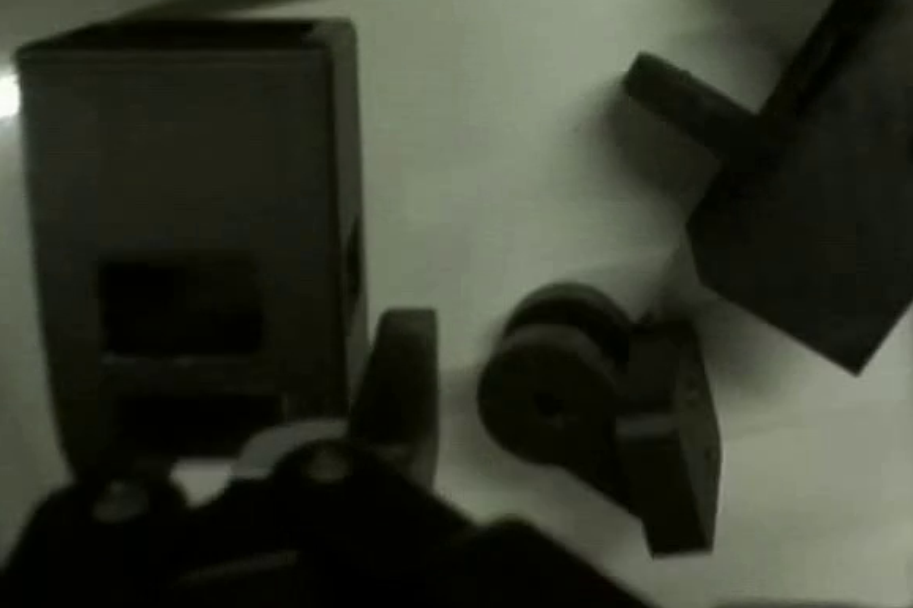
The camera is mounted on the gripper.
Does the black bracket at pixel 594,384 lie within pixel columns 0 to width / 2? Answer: no
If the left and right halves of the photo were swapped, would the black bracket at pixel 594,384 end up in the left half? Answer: yes
